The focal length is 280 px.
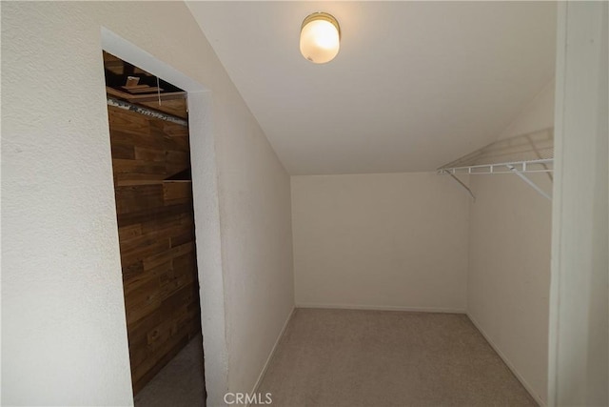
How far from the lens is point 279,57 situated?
60.7 inches

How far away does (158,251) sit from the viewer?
2.29 meters

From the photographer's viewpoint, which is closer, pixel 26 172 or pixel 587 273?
pixel 587 273

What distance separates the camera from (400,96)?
6.08 ft

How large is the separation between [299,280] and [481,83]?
272 centimetres

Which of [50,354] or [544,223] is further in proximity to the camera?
[544,223]

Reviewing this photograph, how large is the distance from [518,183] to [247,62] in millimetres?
2128

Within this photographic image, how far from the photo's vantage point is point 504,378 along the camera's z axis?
85.5 inches

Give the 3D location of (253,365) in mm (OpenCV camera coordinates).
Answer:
(-365, 1160, 2043)

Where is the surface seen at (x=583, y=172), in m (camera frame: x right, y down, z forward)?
(0.46, -0.05, 0.47)

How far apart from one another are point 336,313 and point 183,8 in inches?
124

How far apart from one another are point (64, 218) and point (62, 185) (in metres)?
0.08

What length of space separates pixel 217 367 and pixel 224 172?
110 centimetres

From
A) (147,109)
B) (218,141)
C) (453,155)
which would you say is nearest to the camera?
(218,141)

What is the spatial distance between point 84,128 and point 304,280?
121 inches

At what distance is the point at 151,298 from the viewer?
2.24 metres

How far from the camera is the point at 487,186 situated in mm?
2697

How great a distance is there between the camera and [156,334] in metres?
2.28

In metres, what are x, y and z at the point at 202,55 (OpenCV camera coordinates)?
(-0.50, -0.72, 1.39)

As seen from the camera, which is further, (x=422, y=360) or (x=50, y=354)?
(x=422, y=360)

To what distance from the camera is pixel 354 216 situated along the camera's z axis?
11.1 feet

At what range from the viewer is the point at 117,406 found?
854mm

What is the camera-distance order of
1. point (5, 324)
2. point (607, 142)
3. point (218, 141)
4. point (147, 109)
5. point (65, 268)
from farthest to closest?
point (147, 109) > point (218, 141) > point (65, 268) > point (5, 324) > point (607, 142)
